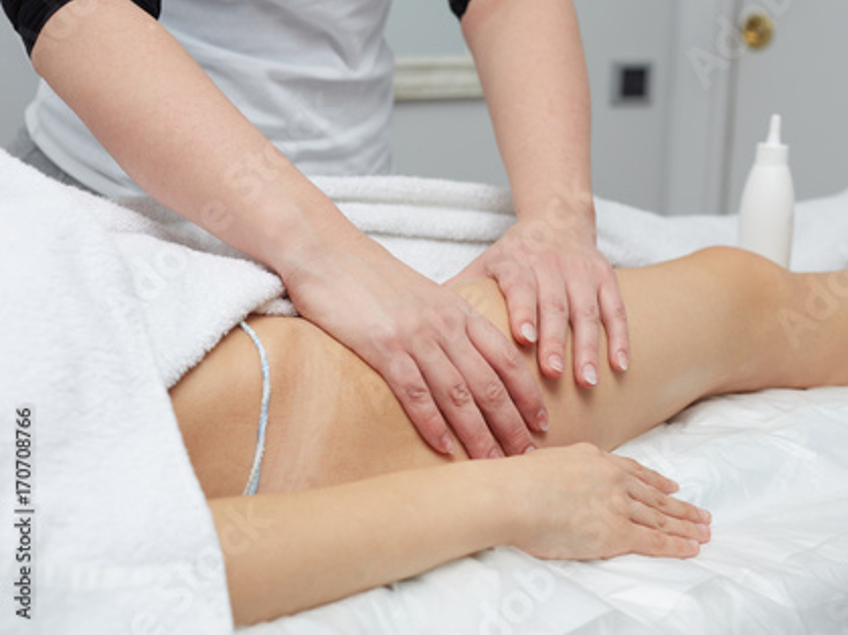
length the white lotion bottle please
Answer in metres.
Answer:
0.17
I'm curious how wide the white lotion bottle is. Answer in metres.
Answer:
0.06
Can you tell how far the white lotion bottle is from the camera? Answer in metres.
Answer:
1.83
